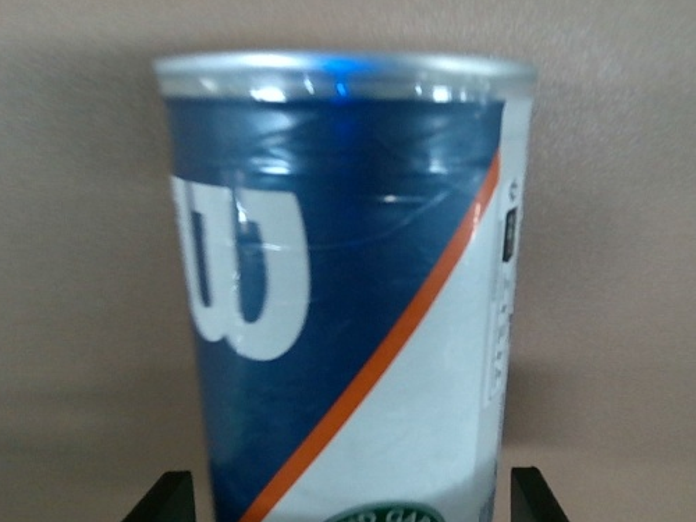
**Find the distance between the can at [358, 364] and the camera. Answer in centimeters.**
10.2 centimetres

**Find the distance between point [389, 390] and the camera. Answer in centimeters.**
10.4 centimetres

**Find the distance between point [589, 203] and the camera. Answer in centimeters.**
15.3 centimetres

**Find the distance between point [293, 281] and the camera. Answer in centimeters.**
10.0 centimetres

**Find the distance between point [138, 255] and the camera. Answer in centimeters.**
16.7 centimetres

**Find the distance between point [454, 100] and the camera. Answer in centimeters.**
9.7 centimetres

**If I'm looking through this camera, how far away is point [297, 223], in centimeters?**
9.7 centimetres

